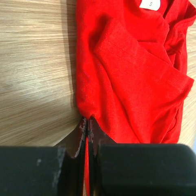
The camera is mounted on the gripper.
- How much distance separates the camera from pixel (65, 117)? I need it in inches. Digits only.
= 5.3
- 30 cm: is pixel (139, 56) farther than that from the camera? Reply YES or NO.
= NO
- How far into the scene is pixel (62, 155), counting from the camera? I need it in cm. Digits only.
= 3.4
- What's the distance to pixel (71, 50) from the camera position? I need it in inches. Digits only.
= 4.8
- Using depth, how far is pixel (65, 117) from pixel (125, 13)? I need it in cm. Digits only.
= 11.6
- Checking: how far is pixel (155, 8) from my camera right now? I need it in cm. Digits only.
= 17.5
